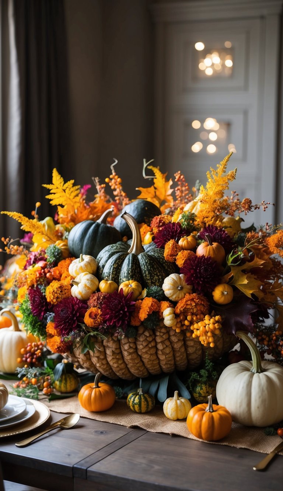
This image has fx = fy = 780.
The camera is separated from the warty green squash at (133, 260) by 210 cm.
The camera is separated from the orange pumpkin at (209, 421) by 186 cm.
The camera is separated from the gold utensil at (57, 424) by 195 cm.
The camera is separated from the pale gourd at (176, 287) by 202 cm.
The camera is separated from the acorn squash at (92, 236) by 227 cm.
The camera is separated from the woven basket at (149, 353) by 204 cm.
